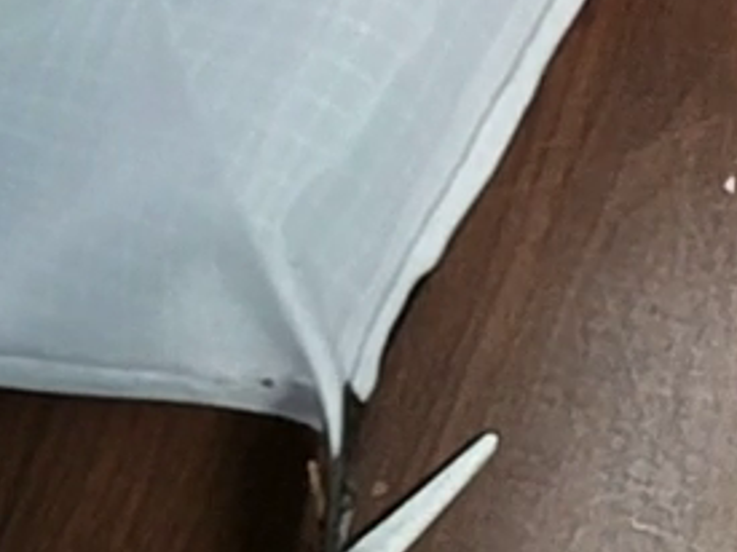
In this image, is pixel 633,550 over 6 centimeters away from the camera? yes
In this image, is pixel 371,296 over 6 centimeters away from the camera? yes
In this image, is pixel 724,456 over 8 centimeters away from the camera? yes
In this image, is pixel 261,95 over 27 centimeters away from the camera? no
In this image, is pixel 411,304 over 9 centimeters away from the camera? yes
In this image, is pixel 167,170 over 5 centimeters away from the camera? yes
